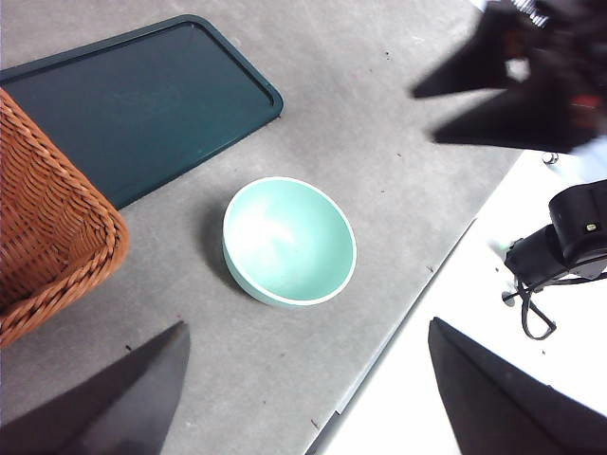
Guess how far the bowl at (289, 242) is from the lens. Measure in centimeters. Around 42.9 centimeters.
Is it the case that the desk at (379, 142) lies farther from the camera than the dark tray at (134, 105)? Yes.
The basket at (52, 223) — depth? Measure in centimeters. Around 31.9 centimeters.
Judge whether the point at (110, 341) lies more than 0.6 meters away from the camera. No.
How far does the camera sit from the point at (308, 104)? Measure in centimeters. Around 53.3 centimeters.
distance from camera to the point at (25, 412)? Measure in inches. Around 11.0 inches.
